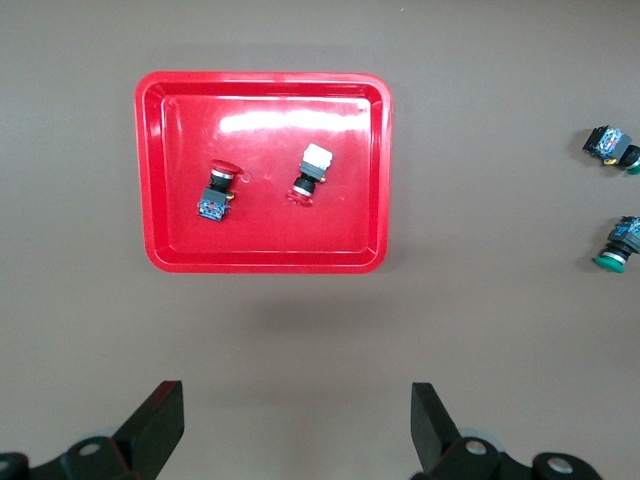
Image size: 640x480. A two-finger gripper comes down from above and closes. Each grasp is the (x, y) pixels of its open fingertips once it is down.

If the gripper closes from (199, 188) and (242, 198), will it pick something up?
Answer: Yes

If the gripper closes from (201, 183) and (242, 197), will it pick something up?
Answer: Yes

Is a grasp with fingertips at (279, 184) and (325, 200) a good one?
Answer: Yes

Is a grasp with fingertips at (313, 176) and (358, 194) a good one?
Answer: No

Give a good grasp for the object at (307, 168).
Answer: [[292, 167], [330, 183]]

